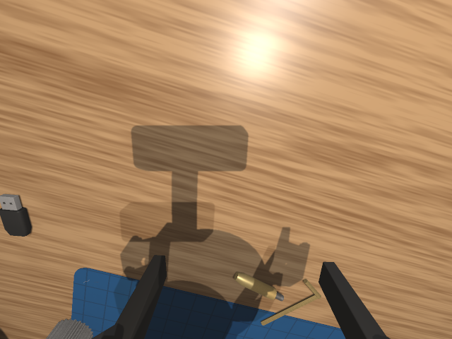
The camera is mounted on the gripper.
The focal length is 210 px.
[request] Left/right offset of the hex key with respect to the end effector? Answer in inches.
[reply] 2.2 inches right.
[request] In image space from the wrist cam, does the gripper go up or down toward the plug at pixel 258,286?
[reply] Down.
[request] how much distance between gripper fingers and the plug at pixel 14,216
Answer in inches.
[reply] 7.5 inches.
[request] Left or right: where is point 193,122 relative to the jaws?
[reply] Left.
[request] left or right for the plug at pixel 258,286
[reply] Right.
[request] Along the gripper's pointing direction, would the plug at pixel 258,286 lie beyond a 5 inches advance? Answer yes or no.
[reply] No.
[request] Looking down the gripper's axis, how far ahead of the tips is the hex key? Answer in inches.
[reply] 2.4 inches.
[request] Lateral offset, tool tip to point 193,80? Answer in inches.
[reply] 1.3 inches left.
